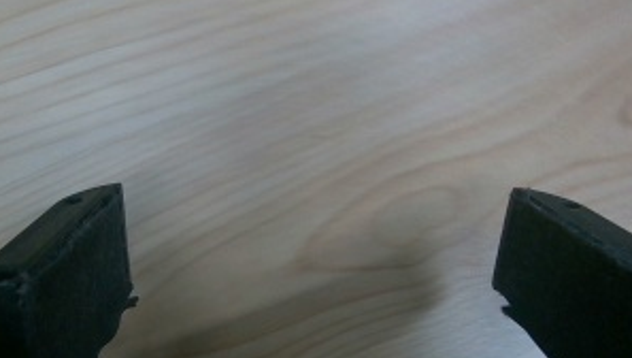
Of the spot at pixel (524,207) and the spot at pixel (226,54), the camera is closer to the spot at pixel (524,207).
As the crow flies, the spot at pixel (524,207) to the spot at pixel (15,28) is 133 millimetres.
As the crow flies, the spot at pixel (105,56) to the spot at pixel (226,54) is 34 millimetres.
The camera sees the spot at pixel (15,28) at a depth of 119 millimetres.
